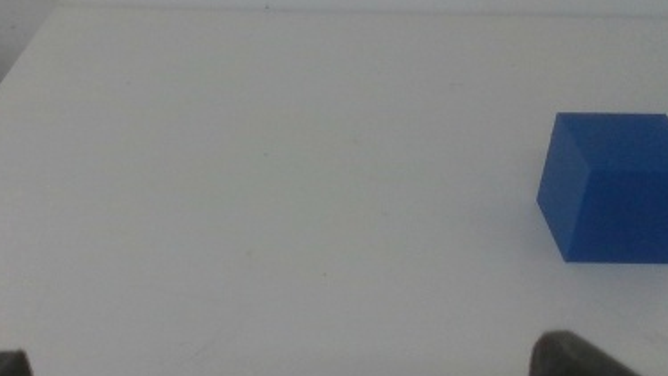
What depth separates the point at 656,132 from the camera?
370mm

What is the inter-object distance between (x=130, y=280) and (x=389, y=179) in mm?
149

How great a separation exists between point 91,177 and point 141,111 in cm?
7.6

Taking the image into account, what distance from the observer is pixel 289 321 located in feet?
1.093

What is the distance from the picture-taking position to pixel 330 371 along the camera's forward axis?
310mm

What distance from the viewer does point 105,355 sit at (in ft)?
1.019

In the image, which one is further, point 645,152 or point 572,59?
point 572,59

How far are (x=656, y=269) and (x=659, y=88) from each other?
0.644 feet

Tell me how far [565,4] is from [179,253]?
15.47 inches

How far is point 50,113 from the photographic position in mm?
475

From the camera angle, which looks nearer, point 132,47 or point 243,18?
point 132,47

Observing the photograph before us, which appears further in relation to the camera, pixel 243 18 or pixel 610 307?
pixel 243 18

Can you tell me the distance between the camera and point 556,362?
10.8cm

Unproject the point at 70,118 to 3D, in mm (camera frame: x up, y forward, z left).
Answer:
(41, 470, 156)

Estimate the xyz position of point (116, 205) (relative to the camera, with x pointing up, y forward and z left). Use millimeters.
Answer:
(-9, 397, 109)

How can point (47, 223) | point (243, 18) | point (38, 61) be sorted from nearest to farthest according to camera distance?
point (47, 223), point (38, 61), point (243, 18)

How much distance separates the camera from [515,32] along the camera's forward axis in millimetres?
601

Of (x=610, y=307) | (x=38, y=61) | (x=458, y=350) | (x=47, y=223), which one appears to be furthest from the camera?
(x=38, y=61)

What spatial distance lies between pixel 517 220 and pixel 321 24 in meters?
0.265

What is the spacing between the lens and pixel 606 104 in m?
0.508

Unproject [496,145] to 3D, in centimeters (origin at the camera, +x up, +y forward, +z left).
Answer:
(2.4, 46.1, -9.0)

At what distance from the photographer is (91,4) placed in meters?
0.625

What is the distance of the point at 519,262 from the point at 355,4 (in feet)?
1.023
